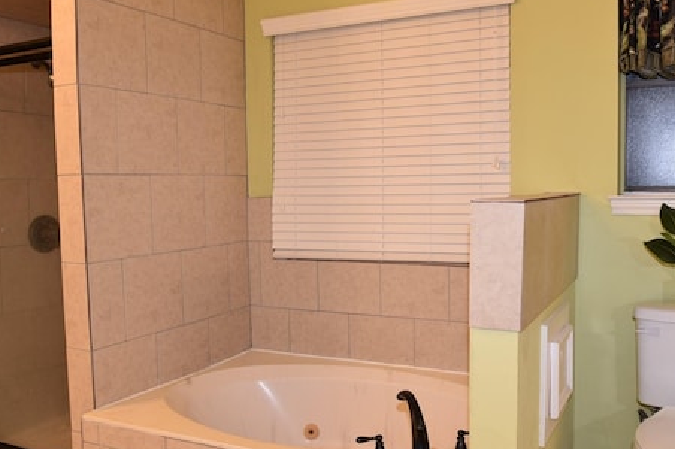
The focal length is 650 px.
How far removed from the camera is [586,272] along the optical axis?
8.59 feet

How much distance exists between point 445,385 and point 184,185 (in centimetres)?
144

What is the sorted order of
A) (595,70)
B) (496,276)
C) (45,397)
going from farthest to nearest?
(45,397), (595,70), (496,276)

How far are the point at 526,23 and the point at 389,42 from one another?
62 centimetres

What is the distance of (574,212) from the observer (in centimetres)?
251

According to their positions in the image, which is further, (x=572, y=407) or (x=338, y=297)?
(x=338, y=297)

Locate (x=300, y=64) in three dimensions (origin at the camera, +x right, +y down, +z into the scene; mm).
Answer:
(-176, -781, 3195)

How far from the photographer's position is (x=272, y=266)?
3.32 metres

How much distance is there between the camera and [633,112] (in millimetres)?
2697

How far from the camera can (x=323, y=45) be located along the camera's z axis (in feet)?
10.3

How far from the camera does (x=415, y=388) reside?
2.75m

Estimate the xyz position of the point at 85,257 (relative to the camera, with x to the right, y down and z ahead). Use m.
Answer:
(-0.95, 0.13, 2.52)

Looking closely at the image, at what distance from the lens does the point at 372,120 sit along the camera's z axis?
119 inches

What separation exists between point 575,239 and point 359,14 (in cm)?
140

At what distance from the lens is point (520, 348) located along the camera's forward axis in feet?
5.77

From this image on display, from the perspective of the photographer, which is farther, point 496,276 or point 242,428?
point 242,428

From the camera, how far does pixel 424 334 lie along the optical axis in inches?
116

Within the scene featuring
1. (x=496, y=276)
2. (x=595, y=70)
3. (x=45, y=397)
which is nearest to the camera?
(x=496, y=276)

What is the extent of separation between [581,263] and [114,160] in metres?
1.93

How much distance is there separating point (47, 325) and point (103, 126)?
1.09 m

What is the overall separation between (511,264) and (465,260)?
1111 mm

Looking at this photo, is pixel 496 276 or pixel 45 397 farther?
pixel 45 397

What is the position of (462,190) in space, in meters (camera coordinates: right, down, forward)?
(0.55, -0.15, 2.82)
